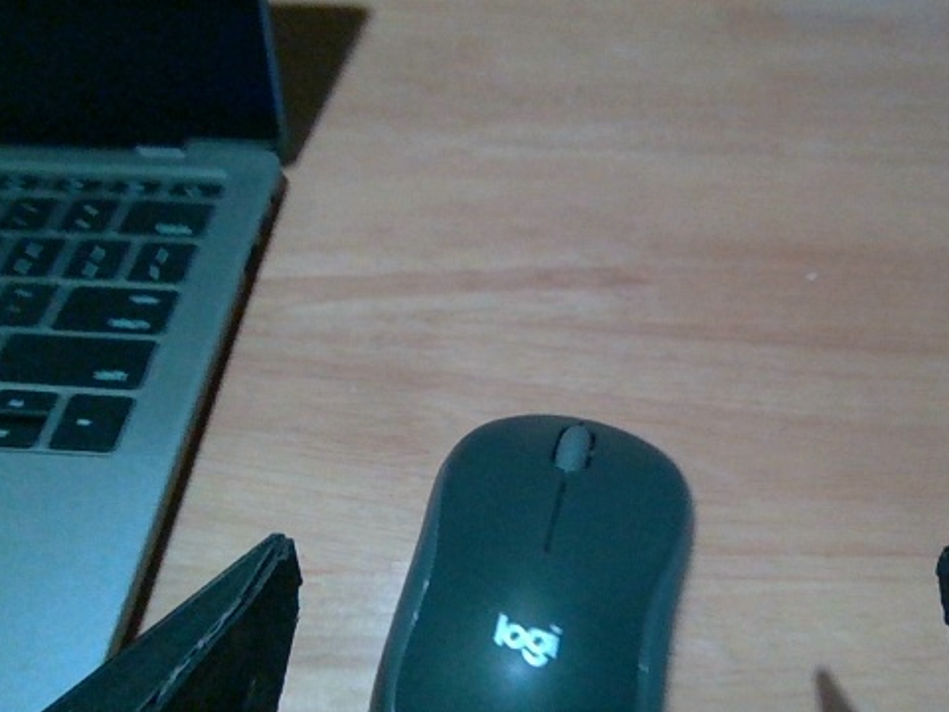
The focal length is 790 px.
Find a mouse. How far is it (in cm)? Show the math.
Pixel: (538, 588)
Opposite edges: (393, 617), (669, 658)
Size in pixels = √((669 - 393)² + (658 - 617)²) = 279 px
Physical size ≈ 5.3 cm
Distance = focal length × physical size / size in pixels = 790 × 5.3 / 279 = 15.0 cm
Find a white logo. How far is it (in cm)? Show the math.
Pixel: (526, 637)
Opposite edges: (495, 634), (556, 650)
Size in pixels = √((556 - 495)² + (650 - 634)²) = 63 px
Physical size ≈ 1.1 cm
Distance = focal length × physical size / size in pixels = 790 × 1.1 / 63 = 13.8 cm
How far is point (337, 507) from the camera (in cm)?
19.3
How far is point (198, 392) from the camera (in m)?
0.20
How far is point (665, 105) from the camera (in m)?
0.30
